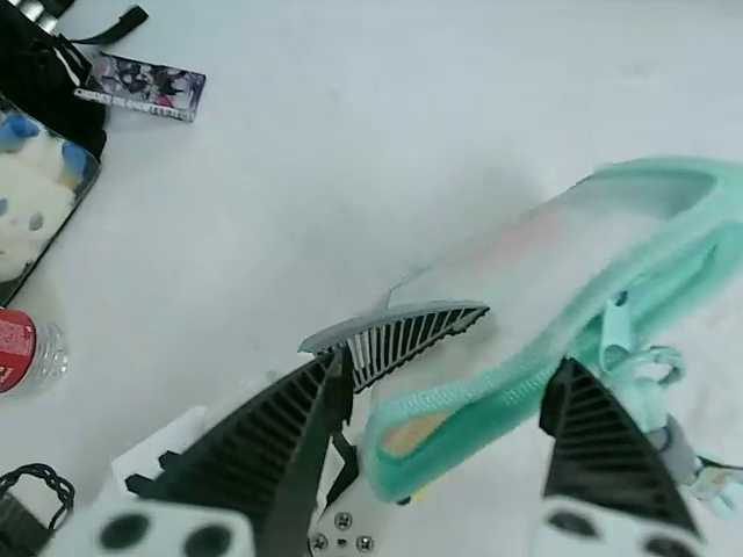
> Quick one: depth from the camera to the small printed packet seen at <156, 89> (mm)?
Roughly 457 mm
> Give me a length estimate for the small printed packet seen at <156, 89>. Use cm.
Roughly 9.6 cm
